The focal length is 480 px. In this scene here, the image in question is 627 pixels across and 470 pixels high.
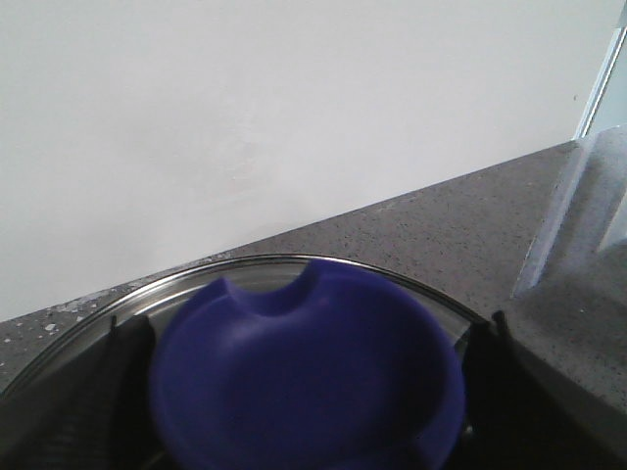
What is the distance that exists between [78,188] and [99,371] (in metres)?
0.281

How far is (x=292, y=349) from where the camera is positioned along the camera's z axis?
103 millimetres

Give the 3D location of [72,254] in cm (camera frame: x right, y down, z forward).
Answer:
(-17.3, 2.8, 35.0)

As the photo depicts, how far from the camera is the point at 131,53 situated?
0.303 meters

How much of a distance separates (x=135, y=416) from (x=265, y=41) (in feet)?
0.987

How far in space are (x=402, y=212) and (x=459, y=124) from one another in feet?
0.396

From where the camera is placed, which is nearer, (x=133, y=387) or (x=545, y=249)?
(x=133, y=387)

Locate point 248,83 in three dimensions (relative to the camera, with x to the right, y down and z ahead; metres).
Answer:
(-0.049, -0.098, 0.358)

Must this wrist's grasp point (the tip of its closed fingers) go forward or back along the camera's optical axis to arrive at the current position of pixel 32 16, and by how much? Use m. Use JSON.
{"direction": "forward", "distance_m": 0.149}

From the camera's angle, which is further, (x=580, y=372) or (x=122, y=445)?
(x=580, y=372)

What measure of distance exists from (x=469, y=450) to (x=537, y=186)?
1.681ft

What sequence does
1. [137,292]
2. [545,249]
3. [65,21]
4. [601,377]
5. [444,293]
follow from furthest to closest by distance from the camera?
[545,249] → [444,293] → [601,377] → [65,21] → [137,292]

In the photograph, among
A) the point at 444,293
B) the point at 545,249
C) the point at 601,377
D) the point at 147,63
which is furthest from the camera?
the point at 545,249

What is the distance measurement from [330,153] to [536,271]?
0.215 metres

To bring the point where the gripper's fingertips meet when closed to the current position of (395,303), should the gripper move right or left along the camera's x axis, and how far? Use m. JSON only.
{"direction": "right", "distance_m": 0.019}

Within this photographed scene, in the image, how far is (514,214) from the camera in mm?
508

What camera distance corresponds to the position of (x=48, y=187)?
0.316 metres

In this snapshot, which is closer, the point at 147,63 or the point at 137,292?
the point at 137,292

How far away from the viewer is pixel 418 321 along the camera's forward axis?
10.5cm

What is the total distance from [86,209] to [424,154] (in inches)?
13.14

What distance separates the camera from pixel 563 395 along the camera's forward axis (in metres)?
0.091

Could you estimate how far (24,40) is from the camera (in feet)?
0.883

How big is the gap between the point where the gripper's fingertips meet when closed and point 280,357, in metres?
0.017

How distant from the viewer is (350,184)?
18.61 inches

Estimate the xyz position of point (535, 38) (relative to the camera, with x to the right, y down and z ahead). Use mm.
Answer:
(233, -187, 514)

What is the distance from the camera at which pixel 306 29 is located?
0.363m

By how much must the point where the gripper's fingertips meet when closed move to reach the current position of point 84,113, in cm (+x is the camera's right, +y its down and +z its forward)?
(-14.3, -9.7, 18.9)
